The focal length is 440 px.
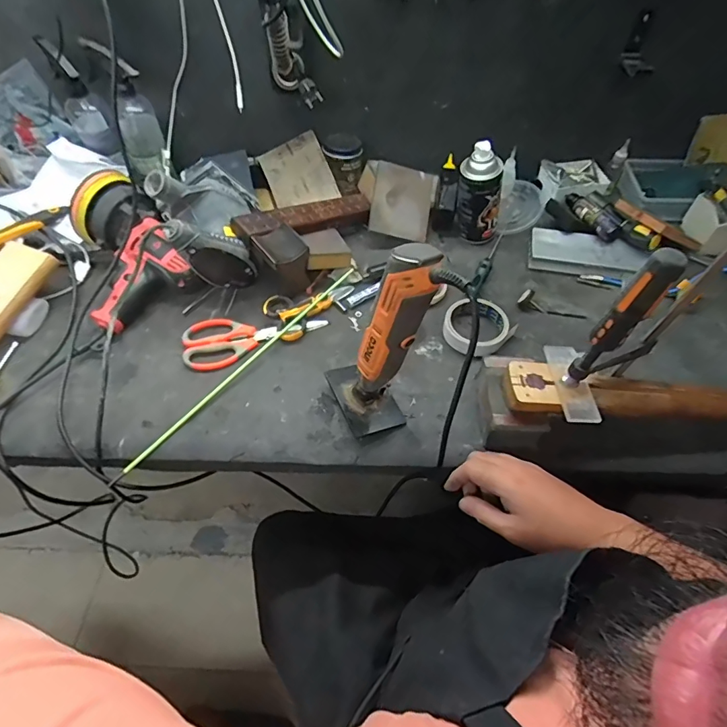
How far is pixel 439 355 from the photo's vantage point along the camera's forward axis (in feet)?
2.052

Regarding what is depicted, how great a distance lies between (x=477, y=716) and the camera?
8.43 inches

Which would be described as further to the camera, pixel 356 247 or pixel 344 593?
pixel 356 247

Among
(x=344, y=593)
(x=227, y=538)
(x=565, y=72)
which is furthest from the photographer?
(x=227, y=538)

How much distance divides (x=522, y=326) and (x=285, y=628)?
0.538 meters

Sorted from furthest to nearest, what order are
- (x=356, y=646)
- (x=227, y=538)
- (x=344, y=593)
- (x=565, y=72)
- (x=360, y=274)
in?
(x=227, y=538), (x=565, y=72), (x=360, y=274), (x=344, y=593), (x=356, y=646)

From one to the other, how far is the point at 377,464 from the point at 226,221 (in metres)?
0.418

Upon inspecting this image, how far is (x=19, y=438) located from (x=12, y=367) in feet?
0.402

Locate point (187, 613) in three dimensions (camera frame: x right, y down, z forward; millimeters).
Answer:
(-445, 632, 1122)

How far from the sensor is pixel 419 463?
0.539m

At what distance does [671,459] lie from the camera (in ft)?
1.762

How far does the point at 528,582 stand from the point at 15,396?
0.655 m

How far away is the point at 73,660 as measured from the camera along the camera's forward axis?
22.9 centimetres

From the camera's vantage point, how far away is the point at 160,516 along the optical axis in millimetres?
1209

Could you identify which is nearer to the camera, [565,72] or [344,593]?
[344,593]

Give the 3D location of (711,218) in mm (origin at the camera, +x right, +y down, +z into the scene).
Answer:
(562, -234, 716)

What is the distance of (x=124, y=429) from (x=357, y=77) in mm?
648

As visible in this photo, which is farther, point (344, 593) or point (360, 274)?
point (360, 274)

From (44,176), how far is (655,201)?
104.3 centimetres

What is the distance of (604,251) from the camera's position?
69.3cm

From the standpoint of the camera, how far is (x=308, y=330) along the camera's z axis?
2.140 feet

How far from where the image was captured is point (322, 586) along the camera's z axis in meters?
0.609

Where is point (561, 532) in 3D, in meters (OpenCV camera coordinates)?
(0.193, 0.164, 0.433)
